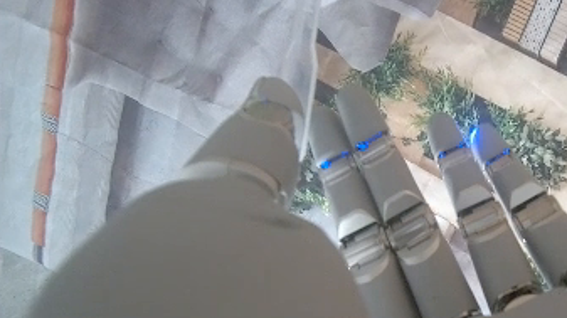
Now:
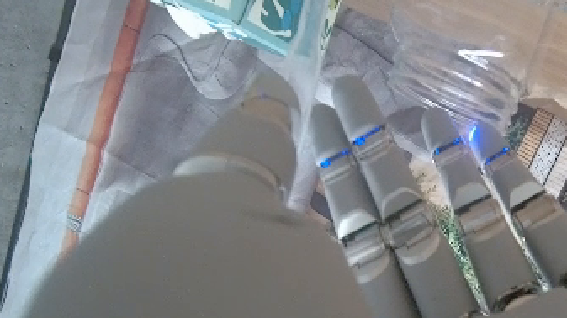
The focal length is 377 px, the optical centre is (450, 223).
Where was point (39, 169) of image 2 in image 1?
[4, 65]
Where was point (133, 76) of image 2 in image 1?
out of view
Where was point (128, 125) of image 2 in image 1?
[91, 8]
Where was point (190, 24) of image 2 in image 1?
out of view
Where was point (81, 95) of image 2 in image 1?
out of view
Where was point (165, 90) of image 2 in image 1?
out of view
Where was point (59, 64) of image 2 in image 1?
out of view
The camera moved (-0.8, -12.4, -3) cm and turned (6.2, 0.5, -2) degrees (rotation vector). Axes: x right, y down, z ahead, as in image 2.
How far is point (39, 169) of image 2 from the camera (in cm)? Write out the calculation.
In image 1: (4, 65)
Lens distortion: small, but non-square pixels can throw off triangulation
Estimated depth ≈ 75.4 cm
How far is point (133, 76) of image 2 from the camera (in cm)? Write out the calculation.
In image 1: out of view, so can't triangulate
Estimated depth ≈ 71.2 cm
